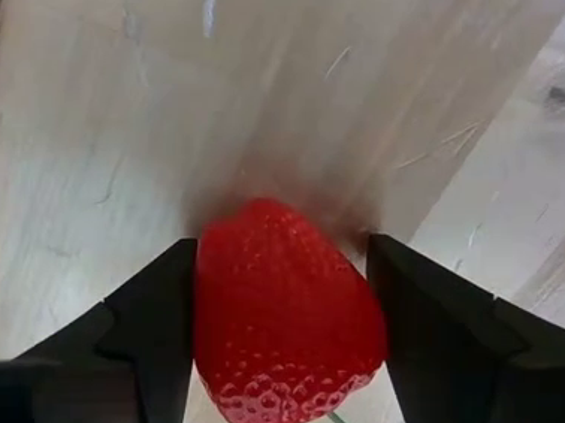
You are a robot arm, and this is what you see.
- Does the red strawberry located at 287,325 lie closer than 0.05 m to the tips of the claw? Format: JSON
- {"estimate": true}
